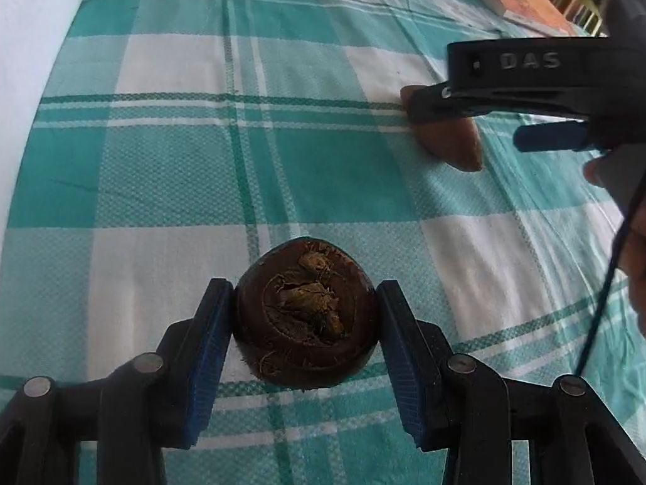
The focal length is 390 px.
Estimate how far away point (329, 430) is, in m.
0.141
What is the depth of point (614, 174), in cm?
12.2
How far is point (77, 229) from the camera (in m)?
0.169
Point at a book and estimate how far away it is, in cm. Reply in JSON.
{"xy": [524, 7], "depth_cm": 49.8}
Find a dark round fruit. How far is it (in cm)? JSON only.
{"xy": [308, 313], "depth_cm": 10.3}
